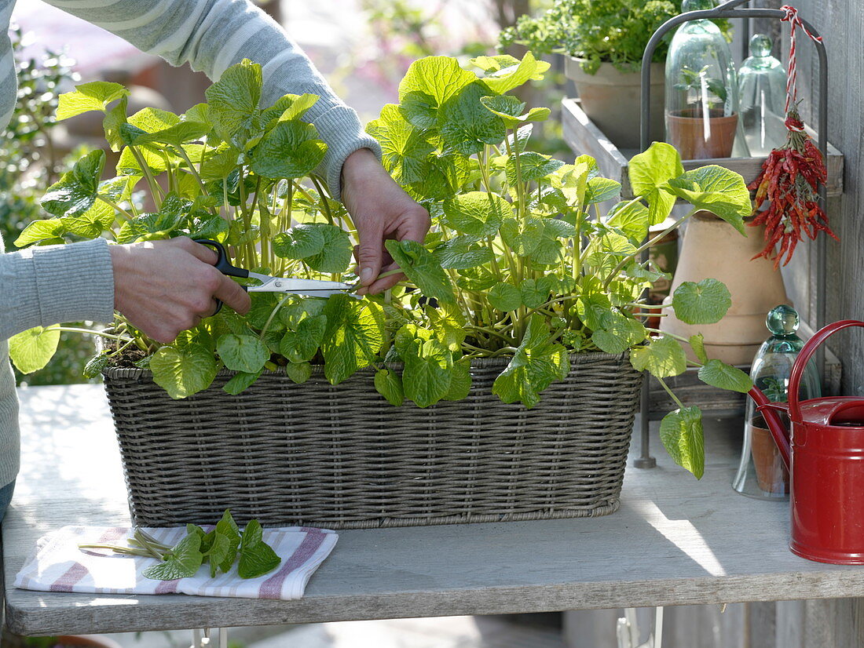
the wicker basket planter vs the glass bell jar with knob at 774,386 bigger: the wicker basket planter
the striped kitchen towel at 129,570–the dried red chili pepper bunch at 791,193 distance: 2.5 ft
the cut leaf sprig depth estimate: 4.7 ft
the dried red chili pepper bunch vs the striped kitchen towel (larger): the striped kitchen towel
